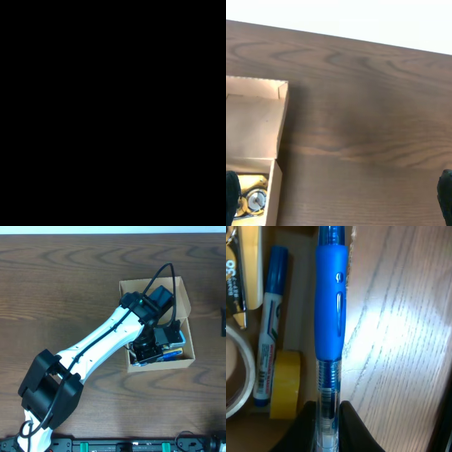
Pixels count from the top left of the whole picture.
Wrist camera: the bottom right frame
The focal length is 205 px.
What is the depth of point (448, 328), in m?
0.246
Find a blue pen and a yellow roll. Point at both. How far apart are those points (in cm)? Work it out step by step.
Blue pen: at (329, 307), depth ≈ 7.3 cm
Yellow roll: at (285, 383), depth ≈ 15.3 cm
Offset in the image plane ≈ 5.5 cm
Depth offset = 15.3 − 7.3 = 8.0 cm
Total distance = √(offset in the image plane² + depth offset²) = √(5.5² + 8.0²) = 9.7 cm
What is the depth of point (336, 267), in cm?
6.9
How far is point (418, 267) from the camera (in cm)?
21.8
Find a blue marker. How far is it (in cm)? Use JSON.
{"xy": [266, 333], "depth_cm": 17.1}
